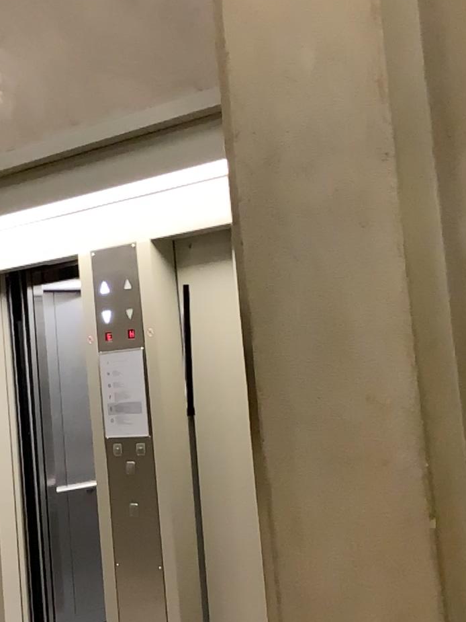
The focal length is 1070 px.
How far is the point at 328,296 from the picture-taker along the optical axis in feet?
9.72

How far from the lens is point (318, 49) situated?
9.75 feet

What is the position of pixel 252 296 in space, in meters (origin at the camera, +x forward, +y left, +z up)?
(3.12, -0.06, 0.04)

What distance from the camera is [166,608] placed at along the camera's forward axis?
4.92 m

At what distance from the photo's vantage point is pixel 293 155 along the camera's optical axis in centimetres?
302

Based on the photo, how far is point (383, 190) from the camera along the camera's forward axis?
9.42 ft

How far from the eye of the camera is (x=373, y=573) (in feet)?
9.53

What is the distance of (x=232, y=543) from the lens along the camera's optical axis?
15.9 feet

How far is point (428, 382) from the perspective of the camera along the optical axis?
284 cm

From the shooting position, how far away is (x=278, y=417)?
3045 mm
